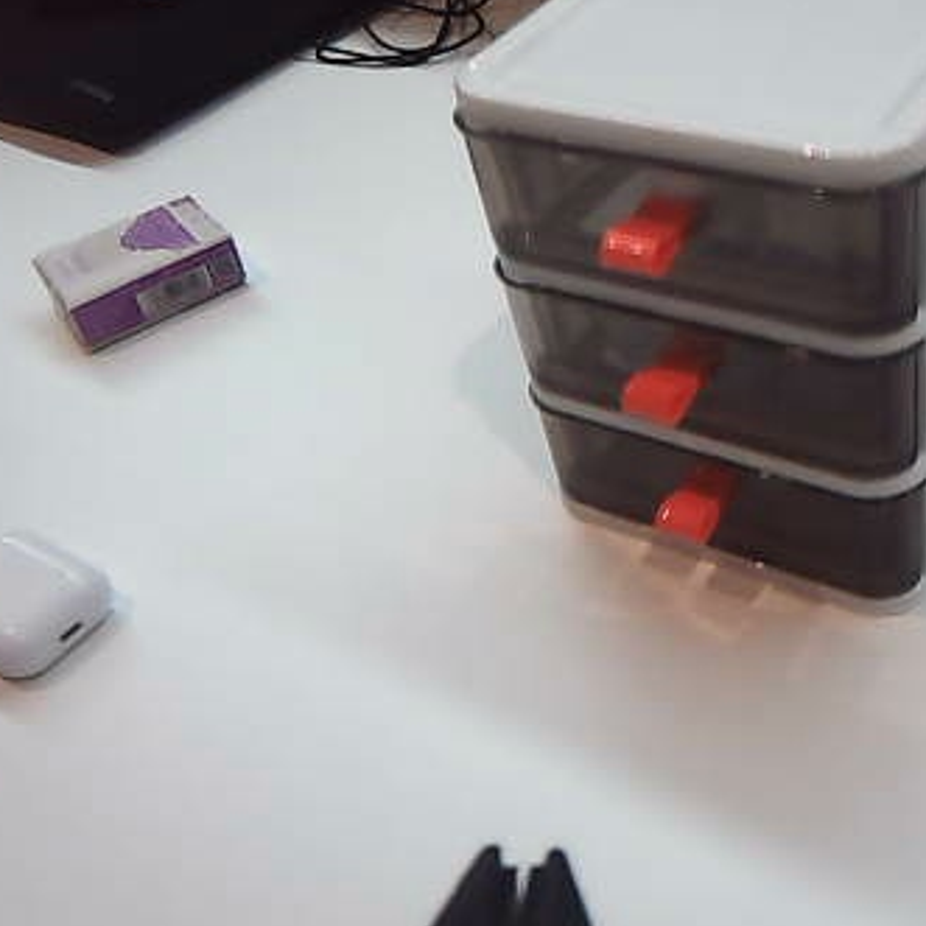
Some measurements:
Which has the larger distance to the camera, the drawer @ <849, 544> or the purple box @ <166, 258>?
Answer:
purple box
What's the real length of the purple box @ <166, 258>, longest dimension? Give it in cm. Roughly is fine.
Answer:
8
